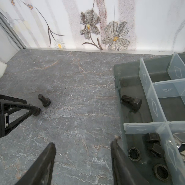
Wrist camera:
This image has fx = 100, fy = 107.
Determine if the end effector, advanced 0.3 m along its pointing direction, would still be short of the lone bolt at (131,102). no
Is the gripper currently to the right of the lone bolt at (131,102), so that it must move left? no
